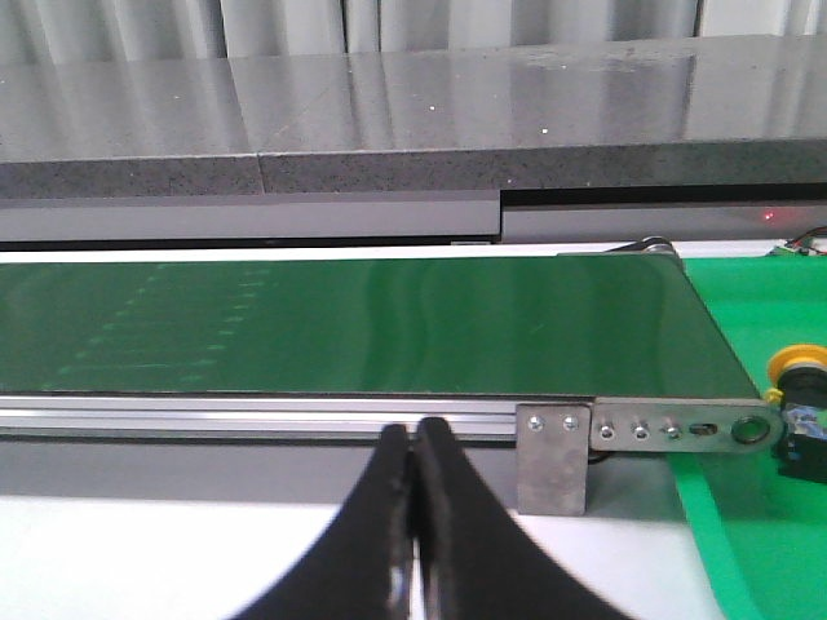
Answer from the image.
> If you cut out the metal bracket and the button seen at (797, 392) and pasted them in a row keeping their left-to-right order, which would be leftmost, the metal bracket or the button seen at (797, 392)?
the metal bracket
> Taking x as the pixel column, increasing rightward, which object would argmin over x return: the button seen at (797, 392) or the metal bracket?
the metal bracket
